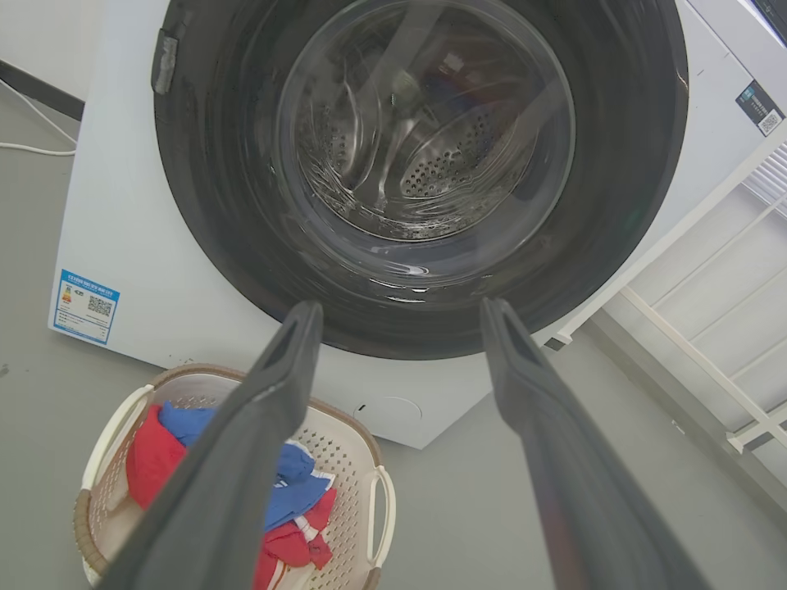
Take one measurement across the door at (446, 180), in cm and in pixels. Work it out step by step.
Real size ≈ 48.6 cm
Edges: (168, 180), (670, 180)
Apparent size = 670 - 168 = 502 px
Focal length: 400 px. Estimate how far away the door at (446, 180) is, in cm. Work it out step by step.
Distance = focal length * real size / apparent size = 400 * 48.6 / 502 = 38.7 cm
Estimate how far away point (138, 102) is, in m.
0.365
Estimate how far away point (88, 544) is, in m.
0.302
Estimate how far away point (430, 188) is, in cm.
48.4
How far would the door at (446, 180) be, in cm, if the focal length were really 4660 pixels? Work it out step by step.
Distance = focal length * real size / apparent size = 4660 * 48.6 / 502 = 451.1 cm
